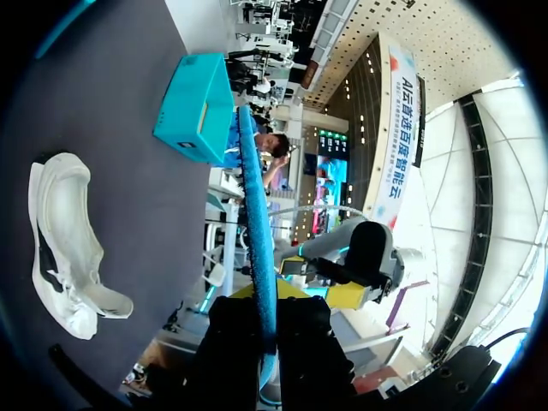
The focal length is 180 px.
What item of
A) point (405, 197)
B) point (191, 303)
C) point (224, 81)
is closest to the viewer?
point (224, 81)

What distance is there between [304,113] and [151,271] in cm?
790.1

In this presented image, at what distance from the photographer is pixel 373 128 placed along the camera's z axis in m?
5.312

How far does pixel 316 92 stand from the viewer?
6877mm

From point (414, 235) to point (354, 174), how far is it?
3.293 metres

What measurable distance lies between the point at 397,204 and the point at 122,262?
711.1cm

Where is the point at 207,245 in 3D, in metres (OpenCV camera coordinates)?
(-1.188, 0.652, 3.141)

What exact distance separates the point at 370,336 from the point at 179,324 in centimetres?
275.8

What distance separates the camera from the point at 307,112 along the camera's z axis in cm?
683.5

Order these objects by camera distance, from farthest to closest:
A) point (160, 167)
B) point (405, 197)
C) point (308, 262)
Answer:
point (405, 197) > point (160, 167) > point (308, 262)

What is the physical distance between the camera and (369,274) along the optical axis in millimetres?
214

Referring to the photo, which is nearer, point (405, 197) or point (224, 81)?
point (224, 81)

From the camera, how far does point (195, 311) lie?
2.840 m

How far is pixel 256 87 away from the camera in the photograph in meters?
4.494

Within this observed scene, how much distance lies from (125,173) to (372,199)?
20.849 ft

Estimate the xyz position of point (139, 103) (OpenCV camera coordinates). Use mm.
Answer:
(-312, -252, 285)

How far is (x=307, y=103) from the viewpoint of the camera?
7.250 metres

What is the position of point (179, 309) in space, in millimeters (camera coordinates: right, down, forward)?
(-1495, 1604, 2317)

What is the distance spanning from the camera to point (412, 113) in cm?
472.3

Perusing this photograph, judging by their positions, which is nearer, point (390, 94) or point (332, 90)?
point (390, 94)

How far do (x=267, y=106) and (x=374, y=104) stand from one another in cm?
434.5

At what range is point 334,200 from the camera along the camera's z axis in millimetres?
6782

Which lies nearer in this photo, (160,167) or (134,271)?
(134,271)
